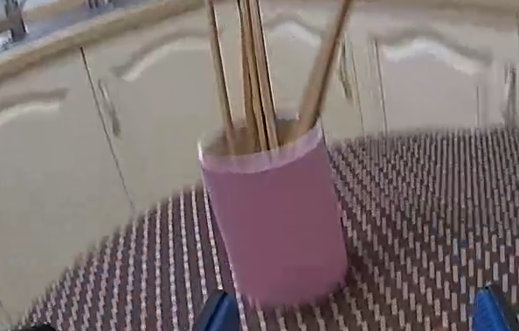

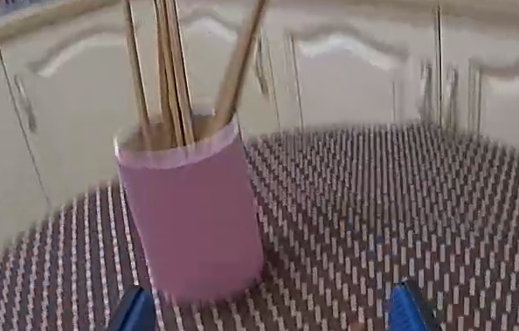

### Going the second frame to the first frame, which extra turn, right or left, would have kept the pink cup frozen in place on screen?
right

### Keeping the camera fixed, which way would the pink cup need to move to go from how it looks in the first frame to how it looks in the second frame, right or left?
left

